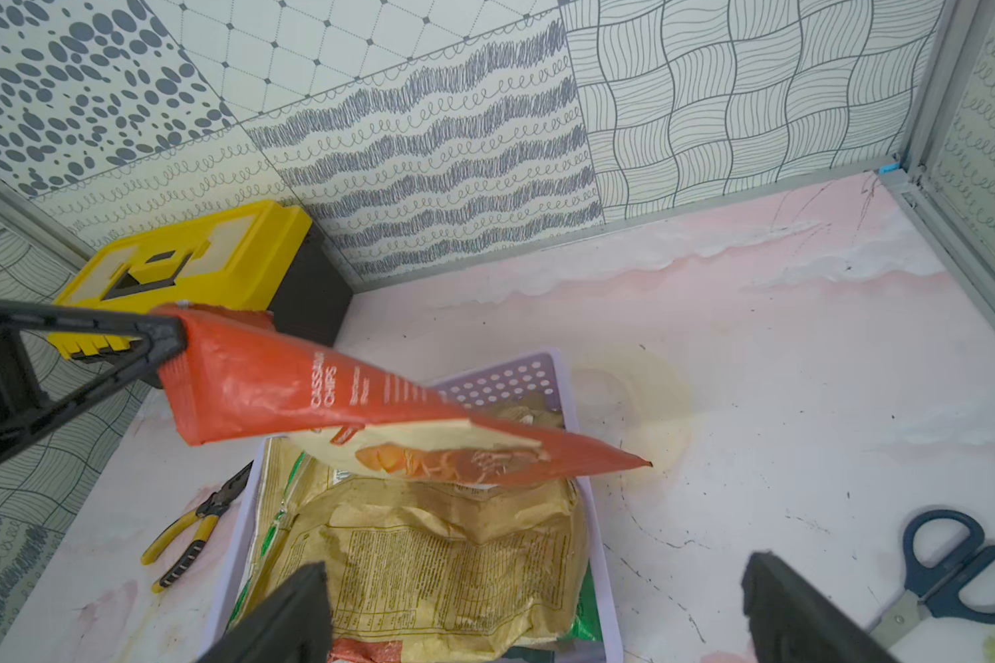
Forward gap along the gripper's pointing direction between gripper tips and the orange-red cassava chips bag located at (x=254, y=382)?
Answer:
Approx. 12.2 cm
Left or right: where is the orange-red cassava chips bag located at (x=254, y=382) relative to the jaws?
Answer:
Left
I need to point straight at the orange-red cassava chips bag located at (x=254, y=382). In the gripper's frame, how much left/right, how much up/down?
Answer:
Left by 13.9 cm and down by 3.2 cm
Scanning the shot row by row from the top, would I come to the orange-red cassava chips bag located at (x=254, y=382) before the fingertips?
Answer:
Yes
